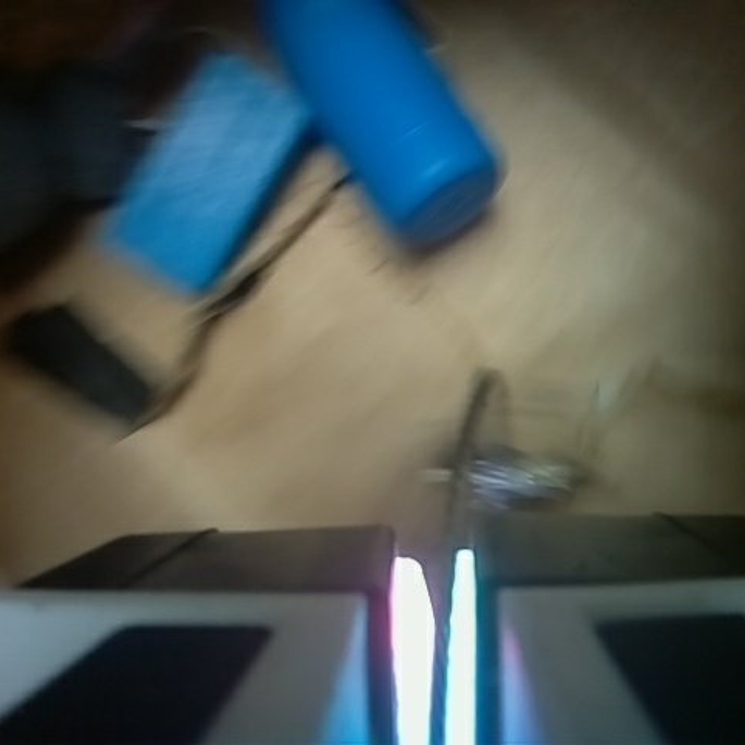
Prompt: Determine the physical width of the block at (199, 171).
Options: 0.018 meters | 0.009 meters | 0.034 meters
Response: 0.034 meters

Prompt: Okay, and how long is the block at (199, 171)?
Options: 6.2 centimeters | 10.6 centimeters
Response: 6.2 centimeters

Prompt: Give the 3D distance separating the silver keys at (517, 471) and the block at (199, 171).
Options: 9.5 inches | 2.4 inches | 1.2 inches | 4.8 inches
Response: 4.8 inches

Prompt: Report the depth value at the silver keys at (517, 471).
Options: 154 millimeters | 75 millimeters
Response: 154 millimeters

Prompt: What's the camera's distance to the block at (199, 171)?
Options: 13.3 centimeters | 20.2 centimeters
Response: 13.3 centimeters

